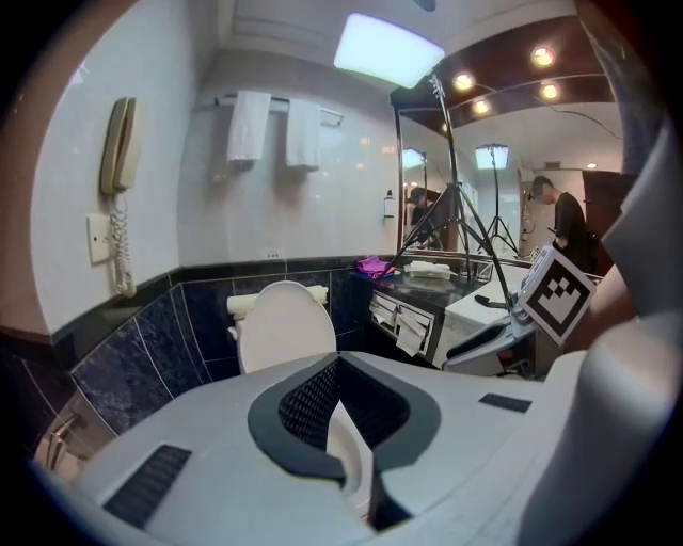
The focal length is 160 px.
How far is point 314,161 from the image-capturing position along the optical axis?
58.0 cm

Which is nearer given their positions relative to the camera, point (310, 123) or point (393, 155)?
point (310, 123)

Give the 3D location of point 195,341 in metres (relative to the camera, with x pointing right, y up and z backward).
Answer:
(-0.661, -0.328, -0.561)

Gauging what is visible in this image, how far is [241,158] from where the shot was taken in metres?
0.464

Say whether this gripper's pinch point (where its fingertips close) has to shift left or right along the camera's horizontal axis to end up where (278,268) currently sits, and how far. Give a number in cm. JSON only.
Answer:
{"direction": "left", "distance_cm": 28.5}

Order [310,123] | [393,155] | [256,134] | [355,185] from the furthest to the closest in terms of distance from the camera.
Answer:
1. [393,155]
2. [355,185]
3. [310,123]
4. [256,134]

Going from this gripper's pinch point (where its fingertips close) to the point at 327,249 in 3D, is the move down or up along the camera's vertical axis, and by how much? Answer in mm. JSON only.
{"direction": "up", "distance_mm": 162}

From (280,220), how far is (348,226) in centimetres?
34.7

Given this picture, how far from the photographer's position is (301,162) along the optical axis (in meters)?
0.567

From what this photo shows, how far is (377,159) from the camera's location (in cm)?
83.6

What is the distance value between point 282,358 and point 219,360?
41.8 cm

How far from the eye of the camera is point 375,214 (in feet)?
2.934

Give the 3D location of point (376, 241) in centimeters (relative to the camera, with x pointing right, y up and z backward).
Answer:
(21.5, 17.3, -93.3)

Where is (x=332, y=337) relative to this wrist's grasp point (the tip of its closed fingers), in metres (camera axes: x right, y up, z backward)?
(-0.037, -0.214, -0.507)

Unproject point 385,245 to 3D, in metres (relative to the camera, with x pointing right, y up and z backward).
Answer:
(0.285, 0.155, -0.972)

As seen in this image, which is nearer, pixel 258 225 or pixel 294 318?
pixel 294 318

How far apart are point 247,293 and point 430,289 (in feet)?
2.579

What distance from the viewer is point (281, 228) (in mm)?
677

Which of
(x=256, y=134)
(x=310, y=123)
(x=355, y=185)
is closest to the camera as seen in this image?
(x=256, y=134)

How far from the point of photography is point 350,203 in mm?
810

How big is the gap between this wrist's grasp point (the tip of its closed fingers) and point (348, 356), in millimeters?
14

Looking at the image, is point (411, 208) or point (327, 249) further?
point (411, 208)

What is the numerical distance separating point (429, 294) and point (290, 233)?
24.76 inches

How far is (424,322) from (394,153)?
3.352 feet

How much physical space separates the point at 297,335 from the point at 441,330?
0.496m

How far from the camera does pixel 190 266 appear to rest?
0.522 meters

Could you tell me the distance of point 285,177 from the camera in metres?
0.638
